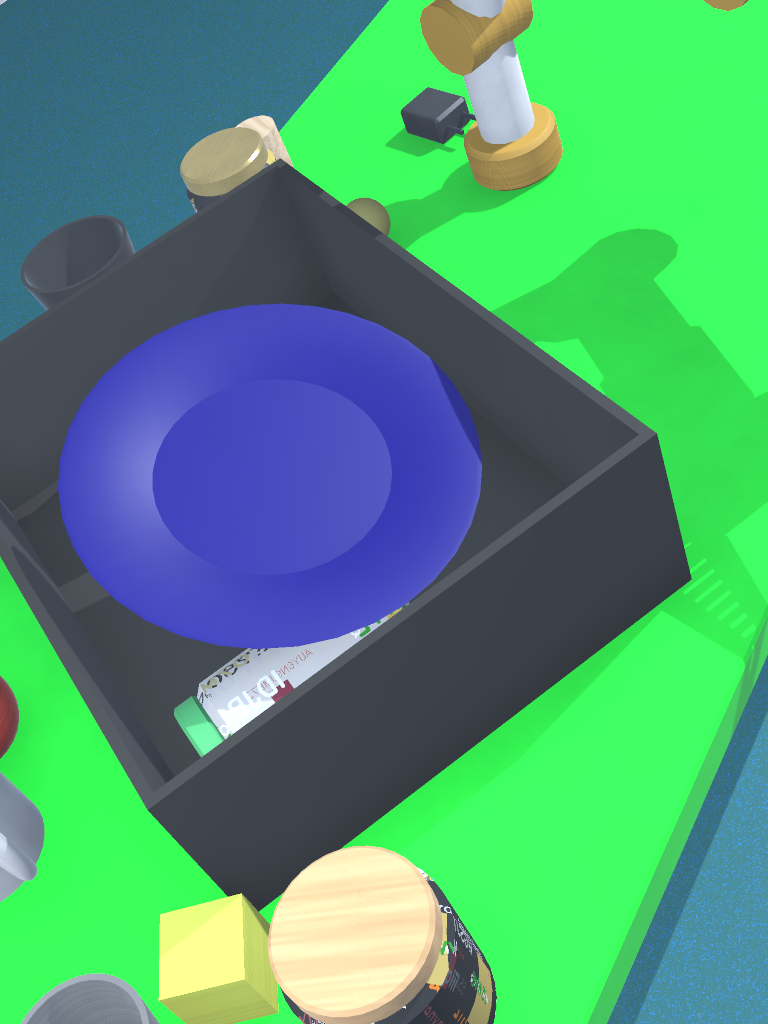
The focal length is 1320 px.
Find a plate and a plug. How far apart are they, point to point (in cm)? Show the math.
Plate: pixel (270, 476), depth ≈ 73.6 cm
Plug: pixel (436, 115), depth ≈ 106.8 cm
Gap across the image ≈ 32.0 cm
Depth gap = 106.8 - 73.6 = 33.2 cm
Straight-line distance = √(gap across the image² + depth gap²) = √(32.0² + 33.2²) = 46.1 cm
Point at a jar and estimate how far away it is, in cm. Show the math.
Location: (376, 946)
Edge pixels: (269, 935), (470, 935)
Apparent span = 470 - 269 = 201 px
Physical span ≈ 8.8 cm
Depth = focal length · physical span / apparent span = 1320 · 8.8 / 201 = 57.8 cm
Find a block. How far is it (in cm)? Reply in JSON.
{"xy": [216, 963], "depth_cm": 62.1}
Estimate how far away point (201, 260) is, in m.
0.920
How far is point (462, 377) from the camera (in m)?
0.844
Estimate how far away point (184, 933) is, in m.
0.637
